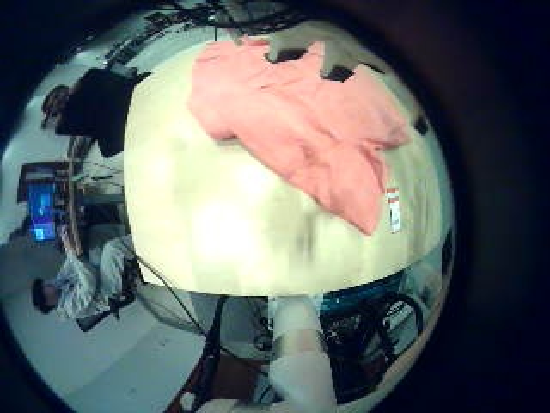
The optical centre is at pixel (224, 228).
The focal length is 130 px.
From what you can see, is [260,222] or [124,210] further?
[124,210]

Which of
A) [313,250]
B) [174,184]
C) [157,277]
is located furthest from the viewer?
[157,277]

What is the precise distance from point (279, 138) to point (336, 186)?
4.80 inches

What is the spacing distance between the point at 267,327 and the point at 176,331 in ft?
5.551

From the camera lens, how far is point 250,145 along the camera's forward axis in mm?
176

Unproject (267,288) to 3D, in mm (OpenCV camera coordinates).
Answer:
(84, 118, 234)

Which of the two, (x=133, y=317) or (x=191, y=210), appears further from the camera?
(x=133, y=317)

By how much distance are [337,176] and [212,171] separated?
223 millimetres

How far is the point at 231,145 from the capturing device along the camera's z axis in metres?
0.207

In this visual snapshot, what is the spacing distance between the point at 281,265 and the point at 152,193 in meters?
0.326

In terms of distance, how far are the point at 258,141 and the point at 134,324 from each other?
2.331 metres

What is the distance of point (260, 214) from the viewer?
21.5 centimetres

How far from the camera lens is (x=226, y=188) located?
0.738ft

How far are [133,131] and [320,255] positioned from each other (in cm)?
57.4

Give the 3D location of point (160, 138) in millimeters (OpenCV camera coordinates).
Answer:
(-155, -218, 249)

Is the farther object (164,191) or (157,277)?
(157,277)

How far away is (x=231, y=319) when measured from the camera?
1.586 ft

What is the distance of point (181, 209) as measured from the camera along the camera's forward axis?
262 mm

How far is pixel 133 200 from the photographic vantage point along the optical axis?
0.310 metres

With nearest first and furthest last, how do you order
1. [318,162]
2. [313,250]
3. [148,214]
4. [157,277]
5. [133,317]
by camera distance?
[318,162], [313,250], [148,214], [157,277], [133,317]

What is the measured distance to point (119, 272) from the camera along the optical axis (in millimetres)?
795

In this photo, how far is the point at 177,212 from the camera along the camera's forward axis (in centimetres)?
26.6

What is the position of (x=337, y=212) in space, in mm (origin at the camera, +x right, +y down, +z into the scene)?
(183, -27, 165)
